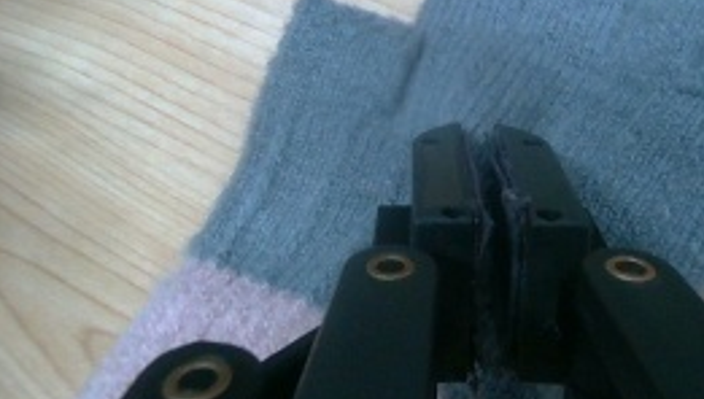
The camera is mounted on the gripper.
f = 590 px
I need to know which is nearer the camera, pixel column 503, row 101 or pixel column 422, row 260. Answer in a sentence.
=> Looking at pixel column 503, row 101 and pixel column 422, row 260, what sits nearer the lens is pixel column 422, row 260.
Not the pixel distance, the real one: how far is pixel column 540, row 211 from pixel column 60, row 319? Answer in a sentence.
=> The vector from pixel column 540, row 211 to pixel column 60, row 319 has a length of 0.134 metres.
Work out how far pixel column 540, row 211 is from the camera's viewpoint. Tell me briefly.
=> Pixel column 540, row 211 is at a depth of 0.072 metres.
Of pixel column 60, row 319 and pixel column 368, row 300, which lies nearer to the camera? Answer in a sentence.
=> Between pixel column 60, row 319 and pixel column 368, row 300, the one closer to the camera is pixel column 368, row 300.
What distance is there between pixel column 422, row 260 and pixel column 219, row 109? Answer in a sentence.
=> Pixel column 219, row 109 lies at a distance from pixel column 422, row 260 of about 0.117 metres.
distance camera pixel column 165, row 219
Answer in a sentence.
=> Judging by eye, pixel column 165, row 219 is 0.164 metres from the camera.
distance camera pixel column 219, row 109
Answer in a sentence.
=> The distance from the camera to pixel column 219, row 109 is 0.173 metres.
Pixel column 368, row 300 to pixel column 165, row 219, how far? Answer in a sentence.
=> A straight line from pixel column 368, row 300 to pixel column 165, row 219 would be 0.110 metres long.
